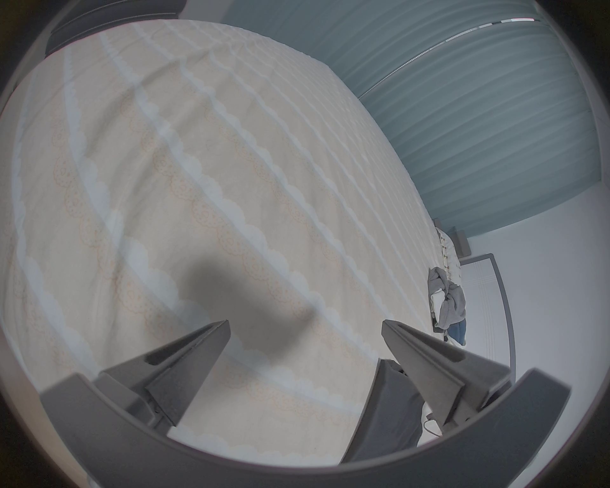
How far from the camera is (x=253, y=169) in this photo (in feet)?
0.510

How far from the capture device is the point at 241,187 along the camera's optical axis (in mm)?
142

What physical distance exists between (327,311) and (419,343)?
116mm

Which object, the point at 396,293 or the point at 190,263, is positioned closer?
the point at 190,263

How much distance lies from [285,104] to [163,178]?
0.243 meters

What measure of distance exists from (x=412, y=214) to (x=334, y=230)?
56.7 centimetres

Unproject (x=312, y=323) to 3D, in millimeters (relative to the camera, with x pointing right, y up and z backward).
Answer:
(8, -77, -151)

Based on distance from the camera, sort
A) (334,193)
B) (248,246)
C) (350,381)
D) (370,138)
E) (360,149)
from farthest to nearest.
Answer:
(370,138), (360,149), (334,193), (350,381), (248,246)

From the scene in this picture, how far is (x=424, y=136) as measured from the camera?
960 mm

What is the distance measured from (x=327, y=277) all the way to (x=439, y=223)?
1824 millimetres

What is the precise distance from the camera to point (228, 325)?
0.287 ft

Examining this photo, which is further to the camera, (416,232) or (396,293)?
(416,232)

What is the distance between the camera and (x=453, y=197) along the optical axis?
3.756 feet

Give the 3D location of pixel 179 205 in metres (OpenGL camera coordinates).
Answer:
(-0.093, 0.029, -0.104)

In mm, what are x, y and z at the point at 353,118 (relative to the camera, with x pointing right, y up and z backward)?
(178, 451, -488)

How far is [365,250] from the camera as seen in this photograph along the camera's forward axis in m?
0.249

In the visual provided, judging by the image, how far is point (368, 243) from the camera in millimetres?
260

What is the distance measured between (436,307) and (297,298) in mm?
553

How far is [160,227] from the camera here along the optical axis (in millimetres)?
91

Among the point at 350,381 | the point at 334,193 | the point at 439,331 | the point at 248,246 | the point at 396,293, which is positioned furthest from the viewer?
the point at 439,331

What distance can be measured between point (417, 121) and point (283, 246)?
1.486 metres

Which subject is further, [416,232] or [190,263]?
[416,232]

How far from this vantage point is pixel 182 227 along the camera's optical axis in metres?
0.102
